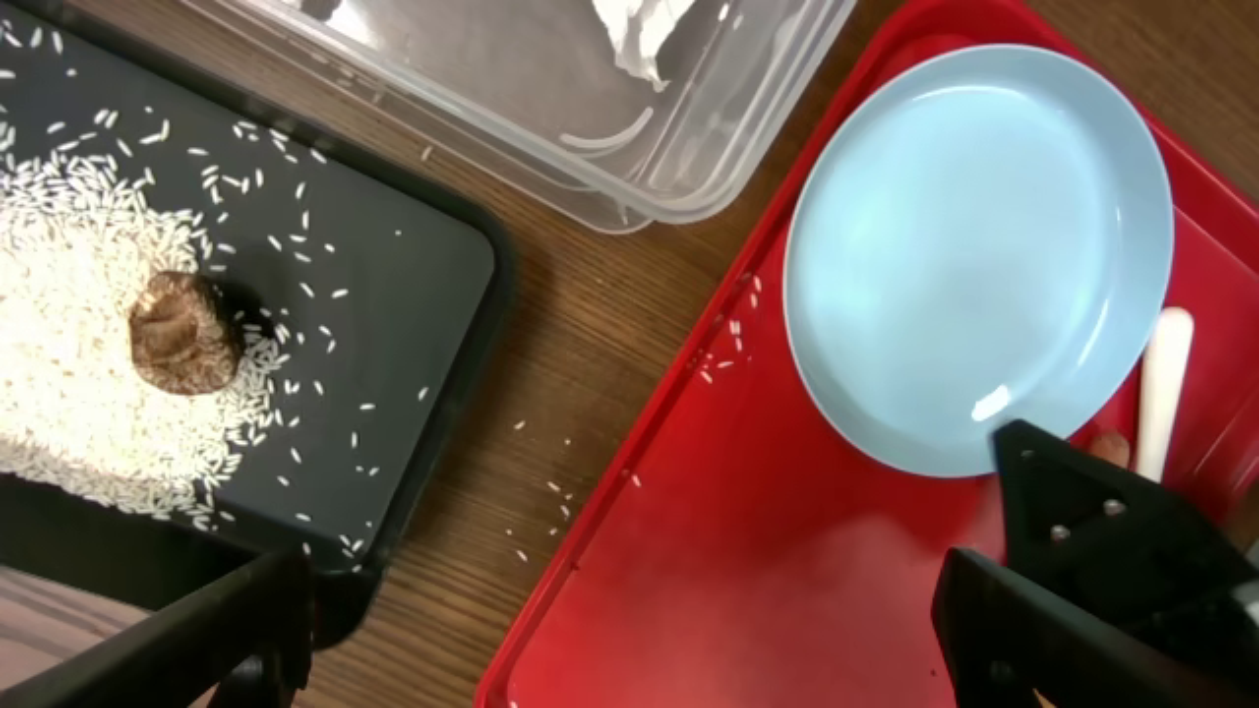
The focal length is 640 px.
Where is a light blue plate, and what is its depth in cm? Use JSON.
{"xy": [980, 244], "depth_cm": 28.8}
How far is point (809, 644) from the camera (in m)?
0.322
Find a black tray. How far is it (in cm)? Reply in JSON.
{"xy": [425, 278], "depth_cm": 25.8}
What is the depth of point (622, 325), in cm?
27.7
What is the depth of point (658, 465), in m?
0.289
